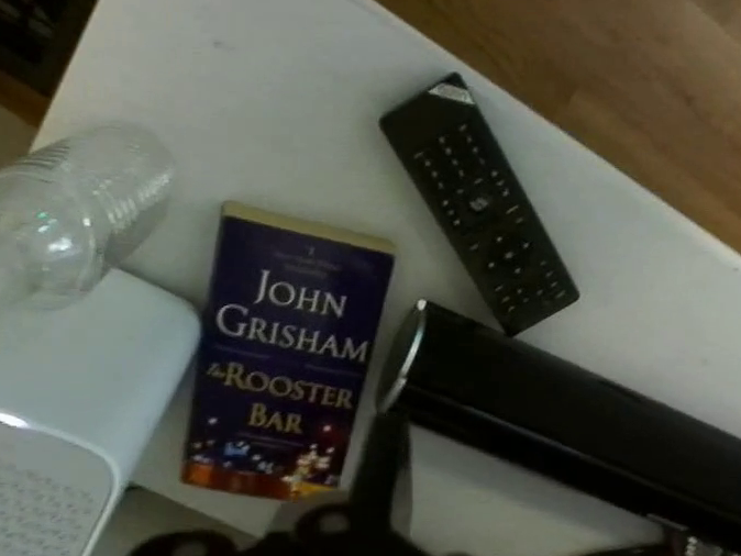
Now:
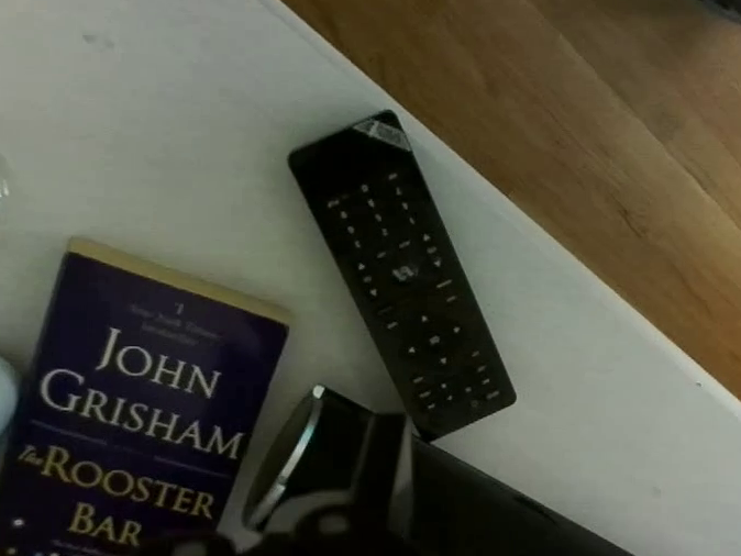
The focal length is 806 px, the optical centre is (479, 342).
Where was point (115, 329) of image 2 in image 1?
[266, 270]
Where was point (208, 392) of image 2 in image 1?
[338, 313]
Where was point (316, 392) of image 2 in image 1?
[420, 305]
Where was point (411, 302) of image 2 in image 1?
[487, 227]
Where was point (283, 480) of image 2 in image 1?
[403, 375]
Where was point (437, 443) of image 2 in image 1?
[518, 337]
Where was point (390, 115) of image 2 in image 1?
[456, 77]
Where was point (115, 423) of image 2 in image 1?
[274, 342]
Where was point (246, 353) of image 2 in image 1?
[364, 279]
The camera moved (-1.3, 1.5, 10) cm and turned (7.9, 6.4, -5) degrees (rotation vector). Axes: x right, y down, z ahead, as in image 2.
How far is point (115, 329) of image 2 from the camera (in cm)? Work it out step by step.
Match in image 1: (266, 270)
Lens distortion: small
Corrected for the turn = (266, 270) rotated by (-7.9, -6.4, 5) degrees = (170, 358)
Parallax in x = 170 - 115 = 55 px
Pixels from centre = 170 - 479 = -309 px
Depth = (focal length * move right - pixels from centre * move ahead) / parallax = (806 * (-1.3) - (-309) * 10) / 55 = (-1047.8 - (-3090)) / 55 = 2042.2 / 55 = 37.1 cm
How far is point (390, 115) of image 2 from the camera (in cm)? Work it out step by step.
Match in image 1: (456, 77)
Lens distortion: small
Corrected for the turn = (456, 77) rotated by (-7.9, -6.4, 5) degrees = (386, 189)
Parallax in y = 189 - 115 = 74 px
Pixels from centre = 189 - 342 = -153 px
Depth = (focal length * move down - pixels from centre * move ahead) / parallax = (806 * 1.5 - (-153) * 10) / 74 = (1209 - (-1530)) / 74 = 2739 / 74 = 37.0 cm
